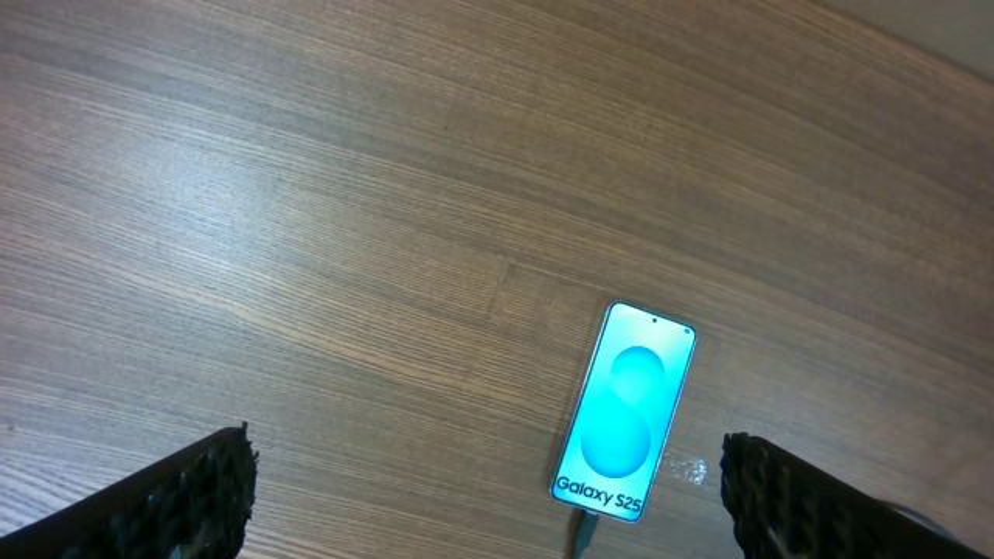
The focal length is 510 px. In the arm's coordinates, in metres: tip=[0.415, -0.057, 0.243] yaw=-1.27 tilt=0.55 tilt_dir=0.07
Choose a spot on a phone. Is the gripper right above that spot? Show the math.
Phone: pixel (643, 350)
Where the gripper would land: (444, 355)
Offset right in the picture ≈ 0.141 m
Offset up in the picture ≈ 0.005 m
Picture right, in the arm's axes = (cos(yaw), sin(yaw)) = (cos(-1.27), sin(-1.27)) = (0.296, -0.955)
Picture up, in the arm's axes = (-sin(yaw), cos(yaw)) = (0.955, 0.296)
Move = offset right × picture right + offset up × picture up = 0.141 × (0.296, -0.955) + 0.005 × (0.955, 0.296) = (0.047, -0.133) m
Goal = tip + move = (0.415, -0.057) + (0.047, -0.133) = (0.462, -0.190) m
Length of the move = √(0.047² + (-0.133)²) = 0.141 m
Lined up (within 0.02 m)? 0.141 ≥ 0.02, so no
